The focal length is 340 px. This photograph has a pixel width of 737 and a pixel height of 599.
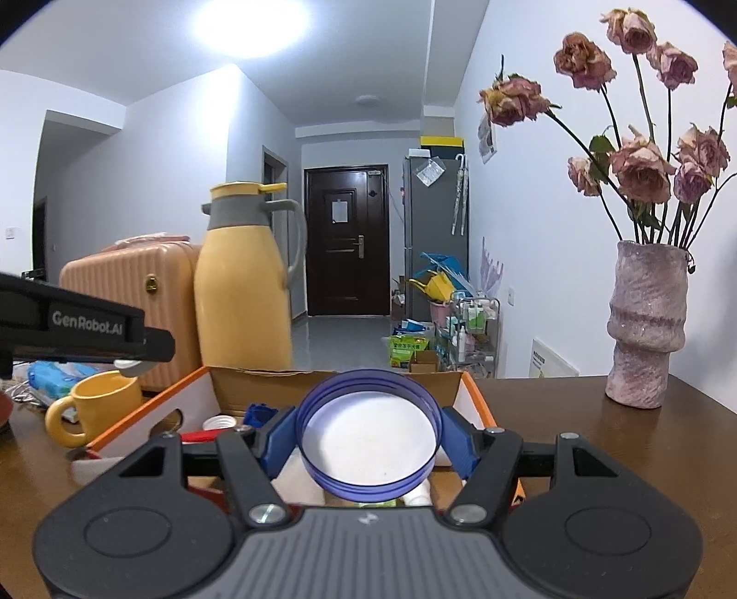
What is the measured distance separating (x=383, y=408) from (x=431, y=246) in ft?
9.468

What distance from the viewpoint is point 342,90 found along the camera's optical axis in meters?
3.019

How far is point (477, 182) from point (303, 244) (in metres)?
2.338

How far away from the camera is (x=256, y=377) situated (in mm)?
410

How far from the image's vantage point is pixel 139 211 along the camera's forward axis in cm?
250.0

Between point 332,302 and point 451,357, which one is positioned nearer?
point 451,357

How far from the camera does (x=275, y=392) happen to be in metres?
0.412

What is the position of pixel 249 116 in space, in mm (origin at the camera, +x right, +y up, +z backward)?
(-1152, 2082, -2674)

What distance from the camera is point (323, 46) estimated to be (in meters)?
2.122

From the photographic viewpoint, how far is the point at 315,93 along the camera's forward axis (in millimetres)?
3052

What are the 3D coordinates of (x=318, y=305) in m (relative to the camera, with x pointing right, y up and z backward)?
(-0.731, 0.391, -4.815)

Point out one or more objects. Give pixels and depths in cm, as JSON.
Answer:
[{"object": "blue-rimmed lid", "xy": [369, 438], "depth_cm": 13.6}]

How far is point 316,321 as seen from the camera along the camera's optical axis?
4591 mm

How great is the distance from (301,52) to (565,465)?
3.307 metres

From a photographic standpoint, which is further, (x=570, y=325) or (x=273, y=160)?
(x=273, y=160)

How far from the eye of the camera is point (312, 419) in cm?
14.2

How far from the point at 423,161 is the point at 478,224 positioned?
820 millimetres
